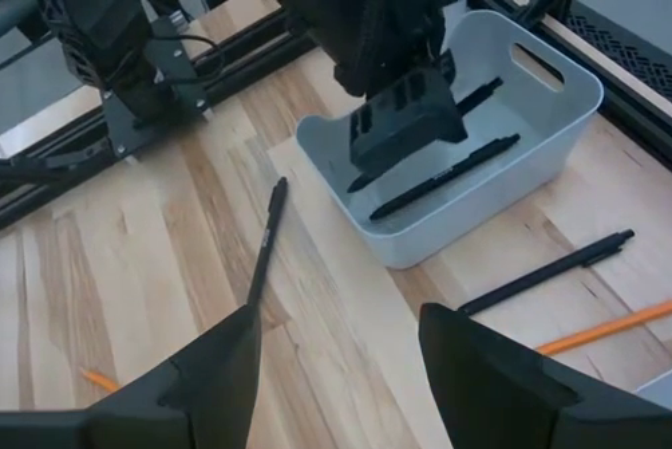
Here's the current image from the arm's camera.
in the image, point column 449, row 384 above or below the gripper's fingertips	below
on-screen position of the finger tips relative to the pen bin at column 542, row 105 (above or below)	below
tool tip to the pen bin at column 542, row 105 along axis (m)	0.273
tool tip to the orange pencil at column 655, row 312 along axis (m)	0.161
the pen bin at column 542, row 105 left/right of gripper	right
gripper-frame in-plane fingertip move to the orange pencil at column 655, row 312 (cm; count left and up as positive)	-23.0, -9.1
